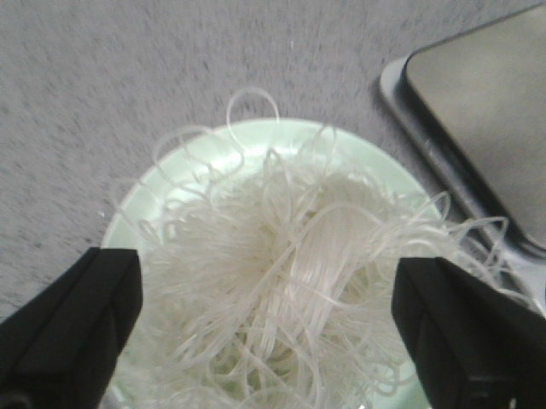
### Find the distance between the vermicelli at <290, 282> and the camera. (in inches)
6.5 in

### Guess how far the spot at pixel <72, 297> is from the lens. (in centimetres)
8.3 cm

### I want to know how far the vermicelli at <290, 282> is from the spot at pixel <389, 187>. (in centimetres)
10.1 cm

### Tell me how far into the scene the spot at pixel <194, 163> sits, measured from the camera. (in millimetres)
245 mm

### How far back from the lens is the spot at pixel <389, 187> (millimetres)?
238 mm

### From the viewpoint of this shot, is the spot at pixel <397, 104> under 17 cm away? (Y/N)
N

